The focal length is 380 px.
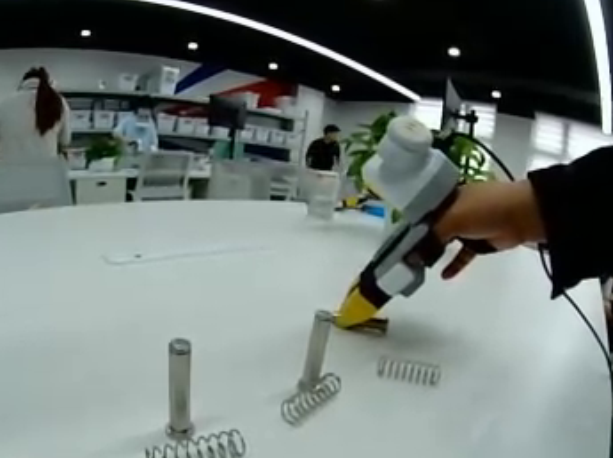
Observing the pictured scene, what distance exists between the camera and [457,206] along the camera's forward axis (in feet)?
0.974

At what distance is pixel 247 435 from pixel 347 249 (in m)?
0.578

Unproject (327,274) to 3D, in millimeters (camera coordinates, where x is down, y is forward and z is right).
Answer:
(66, 547, 31)

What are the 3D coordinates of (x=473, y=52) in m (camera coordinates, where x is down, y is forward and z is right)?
(-2.489, 4.332, 2.221)

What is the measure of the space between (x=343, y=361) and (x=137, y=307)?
202 millimetres

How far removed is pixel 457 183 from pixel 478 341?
190mm

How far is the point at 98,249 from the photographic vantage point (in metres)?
0.516

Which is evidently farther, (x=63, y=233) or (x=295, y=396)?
(x=63, y=233)

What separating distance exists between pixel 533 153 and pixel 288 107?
440.6 cm

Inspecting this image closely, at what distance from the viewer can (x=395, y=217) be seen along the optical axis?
884 millimetres

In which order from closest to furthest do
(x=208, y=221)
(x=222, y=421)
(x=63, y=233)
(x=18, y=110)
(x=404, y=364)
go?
(x=222, y=421) < (x=404, y=364) < (x=63, y=233) < (x=208, y=221) < (x=18, y=110)

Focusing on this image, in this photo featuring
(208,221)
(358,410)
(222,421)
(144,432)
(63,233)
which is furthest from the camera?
(208,221)

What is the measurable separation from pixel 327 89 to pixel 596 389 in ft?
25.075

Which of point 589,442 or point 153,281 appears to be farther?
point 153,281

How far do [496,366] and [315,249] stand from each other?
42.8 cm

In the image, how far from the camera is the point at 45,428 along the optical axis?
152mm

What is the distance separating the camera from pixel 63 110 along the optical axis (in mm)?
1961

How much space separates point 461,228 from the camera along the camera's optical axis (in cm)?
29.6

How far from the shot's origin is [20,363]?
20.5 centimetres

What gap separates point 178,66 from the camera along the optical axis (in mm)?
5688

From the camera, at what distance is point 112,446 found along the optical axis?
155 millimetres

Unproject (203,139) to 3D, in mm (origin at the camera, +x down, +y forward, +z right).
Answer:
(-1484, 5771, -1592)

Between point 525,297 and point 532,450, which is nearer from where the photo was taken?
point 532,450
